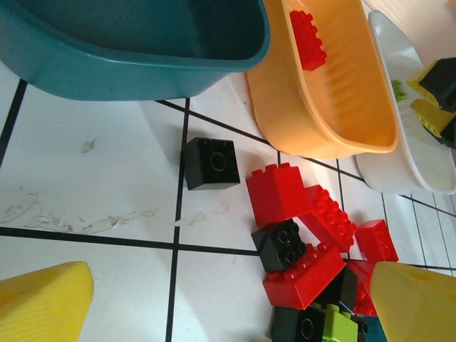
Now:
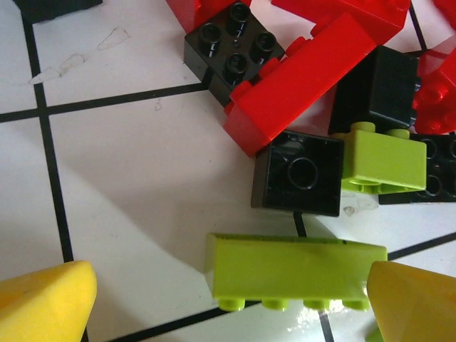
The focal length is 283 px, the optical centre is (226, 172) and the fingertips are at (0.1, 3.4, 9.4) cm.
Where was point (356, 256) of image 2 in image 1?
out of view
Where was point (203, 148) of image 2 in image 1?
[251, 294]
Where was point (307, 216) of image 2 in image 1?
out of view
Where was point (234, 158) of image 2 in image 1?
[264, 304]
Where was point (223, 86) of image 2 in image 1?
[276, 264]
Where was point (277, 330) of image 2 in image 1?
out of view
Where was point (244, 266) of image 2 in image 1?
out of view
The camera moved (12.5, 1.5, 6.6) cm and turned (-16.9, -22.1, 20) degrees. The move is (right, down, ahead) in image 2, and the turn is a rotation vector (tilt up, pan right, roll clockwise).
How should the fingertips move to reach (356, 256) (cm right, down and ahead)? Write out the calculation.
In image 1: out of view, so can't triangulate
Estimated depth ≈ 10.5 cm
Right of the camera = (x - centre x) * depth / focal length = (356 - 226) * 10.5 / 283 = 4.8 cm
Down from the camera = (y - centre y) * depth / focal length = (256 - 172) * 10.5 / 283 = 3.1 cm
From the fingertips = (right, down, depth) - fingertips = (4.8, 3.1, 10.5) - (0.1, 3.4, 9.4) = (4.7, -0.3, 1.1) cm
Between the fingers? maybe
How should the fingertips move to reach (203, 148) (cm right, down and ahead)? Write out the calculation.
In image 1: (251, 294)
Lens distortion: small
Corrected for the turn = (251, 294) rotated by (16.9, 22.1, -20) degrees = (393, 178)
Disparity in x = 393 - 203 = 190 px
Pixels from centre = 393 - 226 = 167 px
Depth = (focal length * move right - pixels from centre * move ahead) / disparity = (283 * 12.5 - 167 * 6.6) / 190 = (3537.5 - 1102.2) / 190 = 2435.3 / 190 = 12.8 cm
Right of the camera = (x - centre x) * depth / focal length = (203 - 226) * 12.8 / 283 = -1.0 cm
Down from the camera = (y - centre y) * depth / focal length = (148 - 172) * 12.8 / 283 = -1.1 cm
From the fingertips = (right, down, depth) - fingertips = (-1.0, -1.1, 12.8) - (0.1, 3.4, 9.4) = (-1.1, -4.5, 3.4) cm
Between the fingers? no
